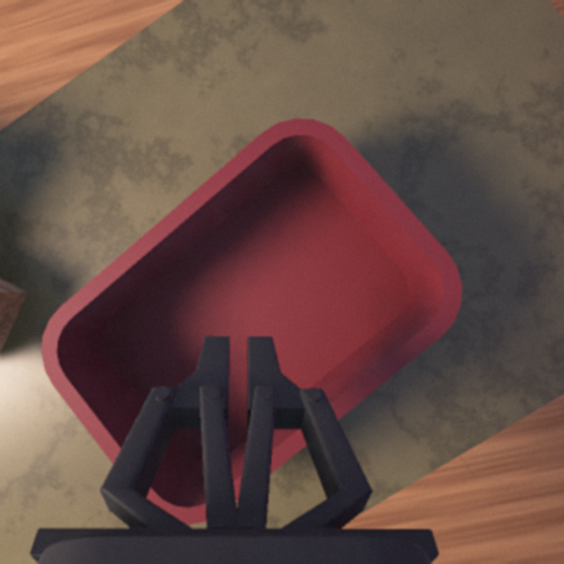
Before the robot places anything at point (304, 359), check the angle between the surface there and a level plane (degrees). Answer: 0°
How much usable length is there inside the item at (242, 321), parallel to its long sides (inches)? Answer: 6 in
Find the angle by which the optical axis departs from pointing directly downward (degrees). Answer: 1°
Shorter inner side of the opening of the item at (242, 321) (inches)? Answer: 4 in
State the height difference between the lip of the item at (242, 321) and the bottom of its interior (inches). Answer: 2 in
